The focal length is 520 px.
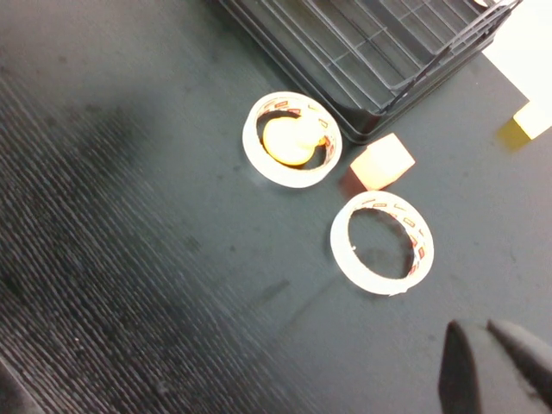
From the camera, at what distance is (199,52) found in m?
0.515

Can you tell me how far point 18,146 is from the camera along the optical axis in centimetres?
42.1

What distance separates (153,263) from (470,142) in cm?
38.2

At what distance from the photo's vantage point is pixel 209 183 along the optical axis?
0.463m

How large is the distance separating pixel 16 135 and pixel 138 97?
0.351 ft

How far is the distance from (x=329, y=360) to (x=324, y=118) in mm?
229

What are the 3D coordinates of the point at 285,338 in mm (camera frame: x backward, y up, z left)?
(-429, -98, -10)

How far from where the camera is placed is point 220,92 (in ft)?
1.656

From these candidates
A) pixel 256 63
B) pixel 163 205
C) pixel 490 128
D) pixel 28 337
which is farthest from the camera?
pixel 490 128

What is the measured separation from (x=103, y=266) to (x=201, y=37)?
254mm

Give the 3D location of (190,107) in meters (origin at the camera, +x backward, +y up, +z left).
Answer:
(-0.487, 0.104, 0.078)

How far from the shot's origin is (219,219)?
45.2 centimetres

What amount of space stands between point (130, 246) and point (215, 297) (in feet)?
0.258

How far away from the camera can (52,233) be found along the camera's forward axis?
0.403m

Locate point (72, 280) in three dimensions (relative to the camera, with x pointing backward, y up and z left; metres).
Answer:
(-0.395, -0.046, 0.151)

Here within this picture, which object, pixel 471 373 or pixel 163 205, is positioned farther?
pixel 163 205

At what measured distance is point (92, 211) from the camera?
419mm

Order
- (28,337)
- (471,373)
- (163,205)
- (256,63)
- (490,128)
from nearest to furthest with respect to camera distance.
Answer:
(471,373) → (28,337) → (163,205) → (256,63) → (490,128)

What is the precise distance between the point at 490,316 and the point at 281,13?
36.9 cm

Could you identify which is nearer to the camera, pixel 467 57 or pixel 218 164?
pixel 218 164

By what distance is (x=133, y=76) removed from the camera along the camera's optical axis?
1.574 feet

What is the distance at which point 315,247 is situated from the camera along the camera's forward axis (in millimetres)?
472

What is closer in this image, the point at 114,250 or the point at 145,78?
the point at 114,250
